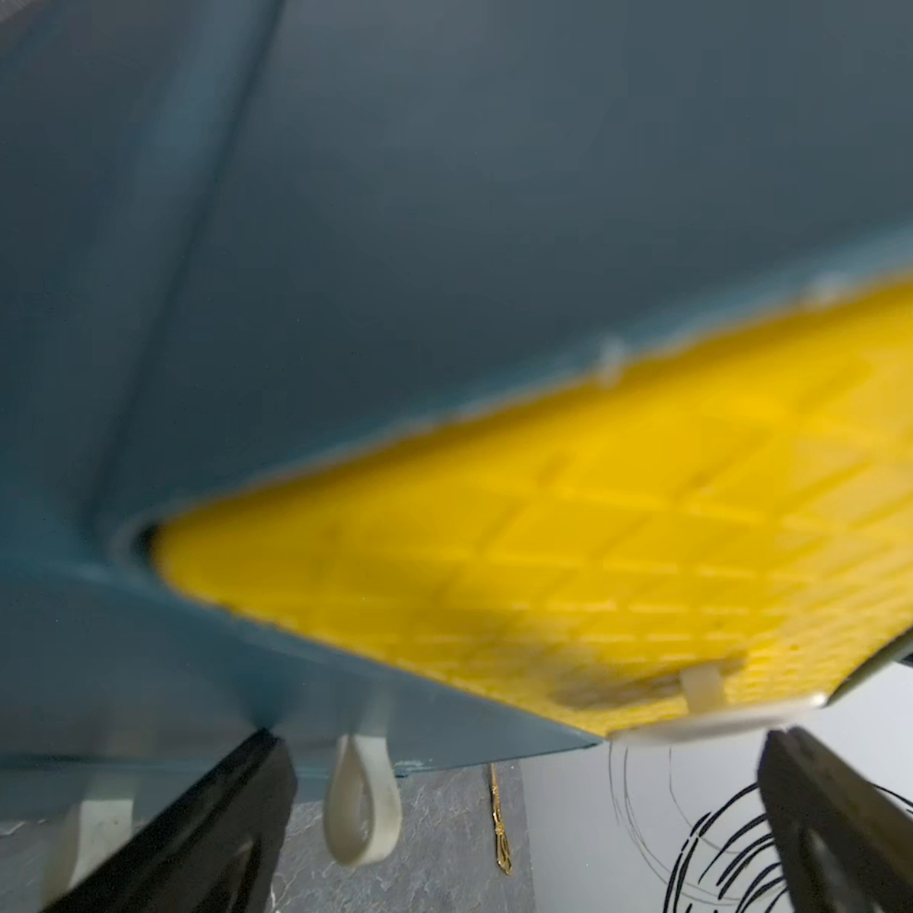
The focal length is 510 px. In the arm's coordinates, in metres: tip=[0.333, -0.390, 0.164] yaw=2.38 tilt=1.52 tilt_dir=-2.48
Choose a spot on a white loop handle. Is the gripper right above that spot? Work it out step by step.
White loop handle: pixel (361, 799)
Spot straight below the gripper: (348, 782)
Error right in the image ≈ 0.004 m
Error up in the image ≈ -0.002 m
Image right, in the arm's axes = (cos(yaw), sin(yaw)) = (cos(2.38), sin(2.38)) = (-0.724, 0.690)
Image up, in the arm's axes = (-sin(yaw), cos(yaw)) = (-0.690, -0.724)
Move = error right × image right + error up × image up = 0.004 × (-0.724, 0.690) + (-0.002) × (-0.690, -0.724) = (-0.002, 0.004) m
Target = tip + move = (0.333, -0.390) + (-0.002, 0.004) = (0.331, -0.386) m
Length of the move = √((-0.002)² + 0.004²) = 0.004 m
Lined up (within 0.02 m)? 0.004 < 0.02, so yes
